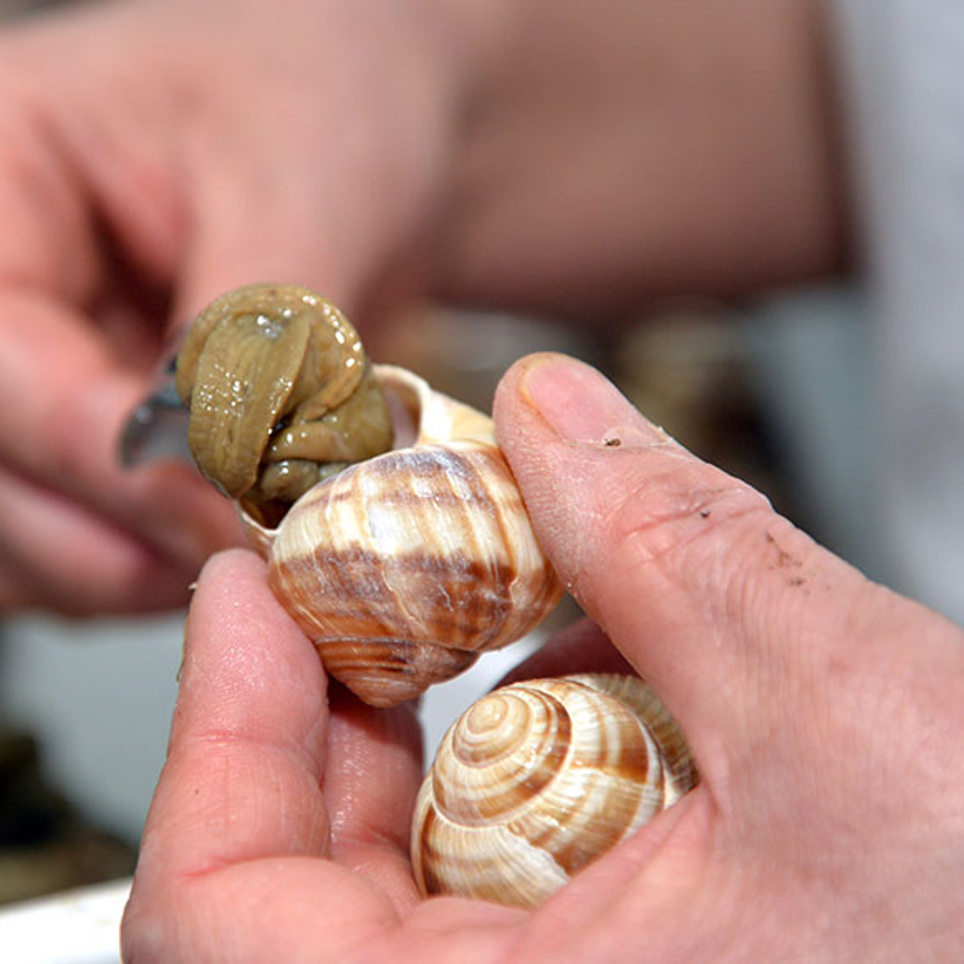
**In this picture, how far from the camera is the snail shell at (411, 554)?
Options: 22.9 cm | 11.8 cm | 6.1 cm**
22.9 cm

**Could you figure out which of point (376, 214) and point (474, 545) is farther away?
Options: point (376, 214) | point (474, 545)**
point (376, 214)

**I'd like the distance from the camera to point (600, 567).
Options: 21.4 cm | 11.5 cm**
21.4 cm

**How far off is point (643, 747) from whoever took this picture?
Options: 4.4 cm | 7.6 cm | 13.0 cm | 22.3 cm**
22.3 cm

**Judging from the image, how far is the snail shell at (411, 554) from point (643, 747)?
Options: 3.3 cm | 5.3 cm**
3.3 cm

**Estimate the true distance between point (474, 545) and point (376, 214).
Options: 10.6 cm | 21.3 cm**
10.6 cm

